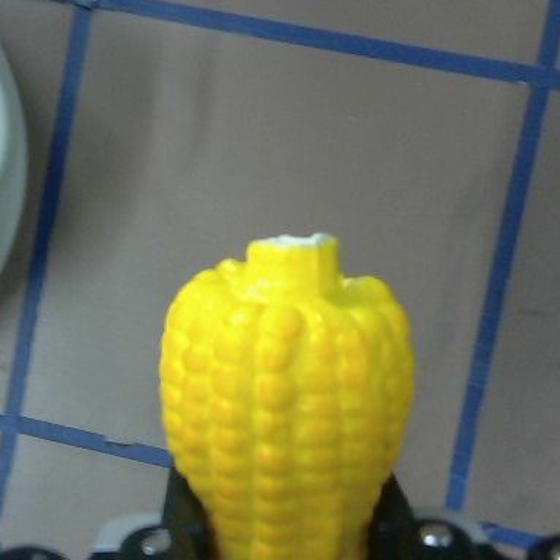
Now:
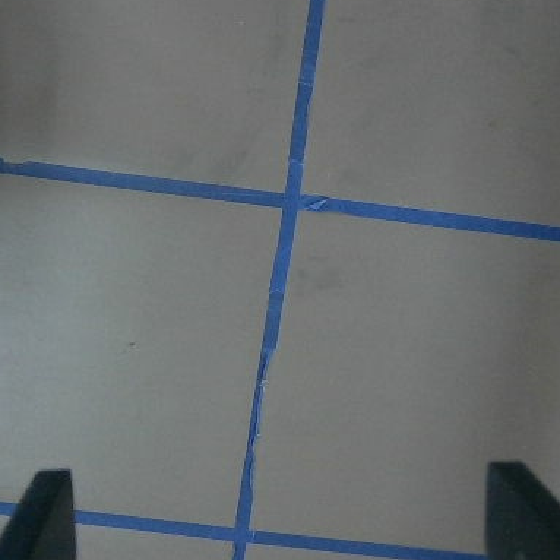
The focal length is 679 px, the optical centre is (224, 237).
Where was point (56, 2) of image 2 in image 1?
[184, 263]
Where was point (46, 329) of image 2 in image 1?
out of view
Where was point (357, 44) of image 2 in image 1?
[545, 342]
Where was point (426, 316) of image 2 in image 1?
out of view
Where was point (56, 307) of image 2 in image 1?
out of view
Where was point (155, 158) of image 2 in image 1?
hidden
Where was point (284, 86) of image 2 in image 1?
[449, 384]
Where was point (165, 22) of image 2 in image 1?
hidden
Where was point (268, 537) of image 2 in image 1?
out of view
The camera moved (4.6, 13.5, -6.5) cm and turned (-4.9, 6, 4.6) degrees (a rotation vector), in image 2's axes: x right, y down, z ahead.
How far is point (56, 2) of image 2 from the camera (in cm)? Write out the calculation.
Same point in image 1: (184, 263)
Lens distortion: small
Corrected for the turn = (184, 263) rotated by (4.9, -6, -4.6) degrees = (112, 211)
Shift in y = 211 - 2 = 209 px
Pixels from centre = 211 - 237 = -26 px
Depth = (focal length * move down - pixels from centre * move ahead) / shift = (679 * 13.5 - (-26) * (-6.5)) / 209 = (9166.5 - 169) / 209 = 8997.5 / 209 = 43.1 cm
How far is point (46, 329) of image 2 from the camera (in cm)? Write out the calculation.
Same point in image 1: out of view, so can't triangulate
Depth ~ 45.8 cm
